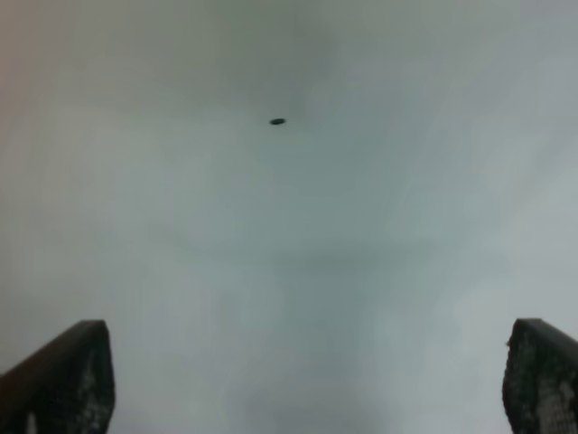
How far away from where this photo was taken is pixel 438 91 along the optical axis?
276 millimetres

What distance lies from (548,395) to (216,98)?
231mm

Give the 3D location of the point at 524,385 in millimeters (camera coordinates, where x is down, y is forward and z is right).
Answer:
(33, 111, 48)

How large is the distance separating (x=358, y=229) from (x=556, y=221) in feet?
0.34

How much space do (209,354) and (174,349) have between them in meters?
0.02

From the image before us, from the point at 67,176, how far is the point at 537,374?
28.0 cm

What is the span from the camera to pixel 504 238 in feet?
0.96

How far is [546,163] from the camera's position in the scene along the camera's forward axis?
280mm

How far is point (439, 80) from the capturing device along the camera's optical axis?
275 millimetres

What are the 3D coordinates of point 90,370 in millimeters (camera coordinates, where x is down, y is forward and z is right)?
(29, 107, -38)

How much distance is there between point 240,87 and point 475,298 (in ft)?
0.57

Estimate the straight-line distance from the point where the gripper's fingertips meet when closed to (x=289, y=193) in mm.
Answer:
188

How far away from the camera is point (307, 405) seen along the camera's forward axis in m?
0.34

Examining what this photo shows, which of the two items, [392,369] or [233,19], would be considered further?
[392,369]

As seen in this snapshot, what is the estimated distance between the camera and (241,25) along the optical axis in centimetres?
28.0

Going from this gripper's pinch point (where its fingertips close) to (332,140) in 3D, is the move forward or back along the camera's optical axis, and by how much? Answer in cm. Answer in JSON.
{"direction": "forward", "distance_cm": 17.1}

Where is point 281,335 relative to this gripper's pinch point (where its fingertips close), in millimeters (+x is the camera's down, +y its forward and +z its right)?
(39, 209, -8)

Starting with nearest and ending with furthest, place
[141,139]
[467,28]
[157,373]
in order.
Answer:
[467,28], [141,139], [157,373]

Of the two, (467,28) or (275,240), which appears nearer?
(467,28)

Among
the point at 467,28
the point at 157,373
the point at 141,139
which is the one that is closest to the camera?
the point at 467,28

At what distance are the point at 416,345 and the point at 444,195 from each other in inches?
3.57

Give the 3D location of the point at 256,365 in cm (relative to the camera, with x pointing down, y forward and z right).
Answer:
(9.0, 33.7, -1.9)

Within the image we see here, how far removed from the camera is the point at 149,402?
13.99 inches

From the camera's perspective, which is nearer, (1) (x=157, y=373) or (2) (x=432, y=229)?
(2) (x=432, y=229)

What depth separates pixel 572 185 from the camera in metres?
0.28

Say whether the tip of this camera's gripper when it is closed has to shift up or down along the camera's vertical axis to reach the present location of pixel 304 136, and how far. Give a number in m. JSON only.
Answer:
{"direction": "up", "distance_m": 0.075}

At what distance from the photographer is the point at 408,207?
0.970ft
